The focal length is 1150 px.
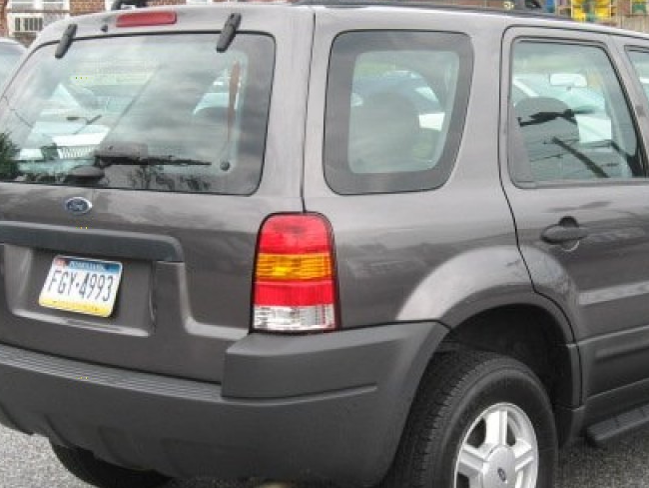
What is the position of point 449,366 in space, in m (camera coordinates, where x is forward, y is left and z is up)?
(3.54, -0.39, -0.38)

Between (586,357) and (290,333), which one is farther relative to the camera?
(586,357)

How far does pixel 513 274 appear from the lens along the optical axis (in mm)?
3585

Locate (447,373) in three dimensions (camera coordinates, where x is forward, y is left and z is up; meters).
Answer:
(3.51, -0.38, -0.40)

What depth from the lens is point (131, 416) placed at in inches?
132

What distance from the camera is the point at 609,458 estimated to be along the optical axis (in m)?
4.81

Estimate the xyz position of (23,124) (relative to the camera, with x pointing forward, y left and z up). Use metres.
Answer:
(3.98, 1.02, 0.40)

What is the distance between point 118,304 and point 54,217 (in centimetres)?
39

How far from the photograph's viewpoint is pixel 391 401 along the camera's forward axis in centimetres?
328

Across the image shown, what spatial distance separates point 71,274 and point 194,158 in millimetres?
560

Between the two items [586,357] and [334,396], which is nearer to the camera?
[334,396]

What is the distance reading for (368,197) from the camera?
336 centimetres

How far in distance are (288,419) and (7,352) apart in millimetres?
1104

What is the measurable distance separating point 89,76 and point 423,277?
1.33 meters

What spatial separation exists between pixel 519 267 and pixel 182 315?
107 cm

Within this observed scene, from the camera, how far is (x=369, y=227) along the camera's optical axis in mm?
3292

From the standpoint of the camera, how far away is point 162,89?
358cm

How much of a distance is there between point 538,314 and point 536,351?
230mm

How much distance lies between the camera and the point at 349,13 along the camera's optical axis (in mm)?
3514

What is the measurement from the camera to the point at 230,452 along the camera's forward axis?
10.6 feet
